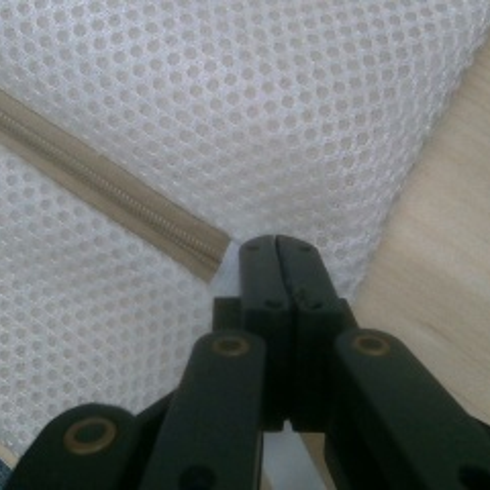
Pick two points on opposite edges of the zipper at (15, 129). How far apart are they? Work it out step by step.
True size ≈ 1.0 cm
Edges: (6, 143), (30, 108)
Size in pixels = √((30 - 6)² + (143 - 108)²) = 42 px
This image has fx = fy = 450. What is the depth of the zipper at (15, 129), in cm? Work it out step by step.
Distance = focal length · true size / size in pixels = 450 · 1.0 / 42 = 10.7 cm
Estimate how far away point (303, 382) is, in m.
0.07
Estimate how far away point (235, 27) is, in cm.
11.5
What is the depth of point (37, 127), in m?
0.11
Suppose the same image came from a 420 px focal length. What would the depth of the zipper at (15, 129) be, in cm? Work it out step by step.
Distance = focal length · true size / size in pixels = 420 · 1.0 / 42 = 10.0 cm
